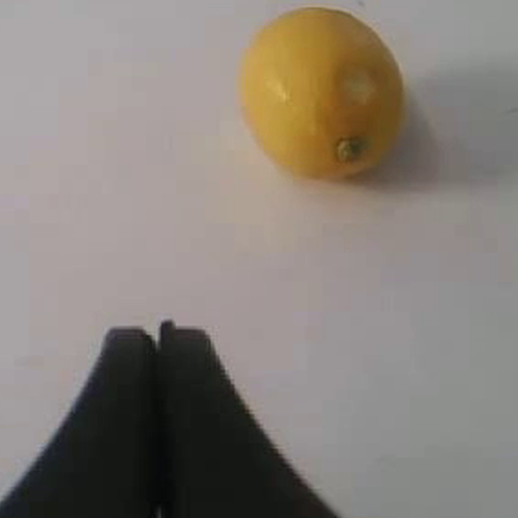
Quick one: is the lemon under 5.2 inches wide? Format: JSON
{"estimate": true}

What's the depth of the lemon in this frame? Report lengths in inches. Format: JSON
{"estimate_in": 11.1}

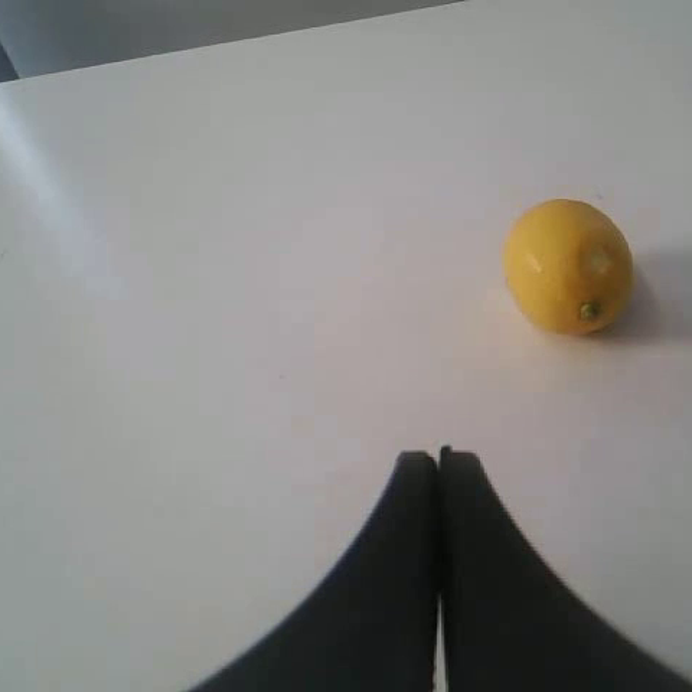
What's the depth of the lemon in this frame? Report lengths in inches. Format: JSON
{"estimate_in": 11.1}

